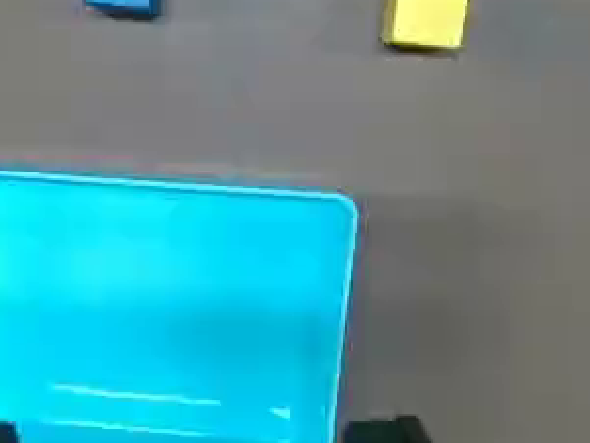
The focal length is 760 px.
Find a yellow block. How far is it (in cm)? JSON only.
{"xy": [426, 18], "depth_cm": 53.0}
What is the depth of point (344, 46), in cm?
58.1
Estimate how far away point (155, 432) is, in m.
0.634
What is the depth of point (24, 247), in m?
0.614
